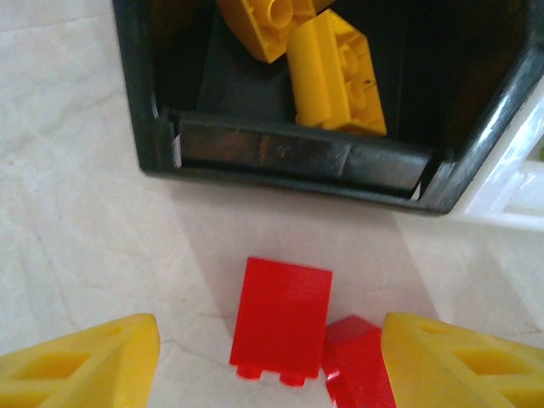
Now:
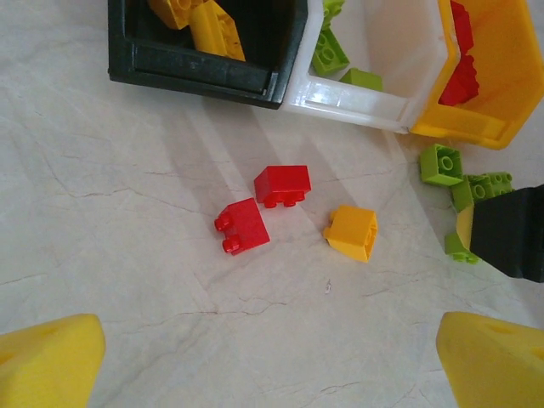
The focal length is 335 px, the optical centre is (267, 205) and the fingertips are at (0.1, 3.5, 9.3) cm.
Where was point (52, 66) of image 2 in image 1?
[82, 139]
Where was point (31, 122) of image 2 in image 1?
[46, 231]
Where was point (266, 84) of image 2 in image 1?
[424, 179]
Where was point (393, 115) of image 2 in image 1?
out of view
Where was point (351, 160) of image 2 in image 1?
out of view
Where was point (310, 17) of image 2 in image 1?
out of view
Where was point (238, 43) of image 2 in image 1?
[371, 82]
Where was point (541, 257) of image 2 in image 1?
out of view
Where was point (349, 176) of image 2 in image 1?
out of view
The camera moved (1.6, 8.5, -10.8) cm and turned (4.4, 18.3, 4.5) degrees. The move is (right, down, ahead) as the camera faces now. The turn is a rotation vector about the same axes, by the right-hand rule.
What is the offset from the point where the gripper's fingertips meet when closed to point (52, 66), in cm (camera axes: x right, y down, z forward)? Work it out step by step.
Same point in image 1: (82, 139)
Lens distortion: small
Without the rotation = (82, 139) rotated by (-4.4, -18.3, -4.5) degrees = (-96, 174)
Parallax in x = -96 - 52 = -148 px
Pixels from centre = -96 - 267 = -363 px
Depth = (focal length * move right - pixels from centre * move ahead) / parallax = (335 * 1.6 - (-363) * (-10.8)) / (-148) = (536 - 3920.4) / (-148) = -3384.4 / (-148) = 22.9 cm
Right of the camera ≈ -14.9 cm
Down from the camera ≈ -9.6 cm
From the fingertips = (right, down, depth) - fingertips = (-14.9, -9.6, 22.9) - (0.1, 3.5, 9.3) = (-15.0, -13.1, 13.6) cm
Is that point where the fingertips would close? no
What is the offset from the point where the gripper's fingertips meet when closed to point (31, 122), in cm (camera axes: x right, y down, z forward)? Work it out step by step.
Same point in image 1: (46, 231)
Lens distortion: small
Without the rotation = (46, 231) rotated by (-4.4, -18.3, -4.5) degrees = (-157, 300)
Parallax in x = -157 - 31 = -188 px
Pixels from centre = -157 - 267 = -424 px
Depth = (focal length * move right - pixels from centre * move ahead) / parallax = (335 * 1.6 - (-424) * (-10.8)) / (-188) = (536 - 4579.2) / (-188) = -4043.2 / (-188) = 21.5 cm
Right of the camera ≈ -15.4 cm
Down from the camera ≈ -5.4 cm
From the fingertips = (right, down, depth) - fingertips = (-15.4, -5.4, 21.5) - (0.1, 3.5, 9.3) = (-15.5, -8.9, 12.2) cm
Is that point where the fingertips would close? no
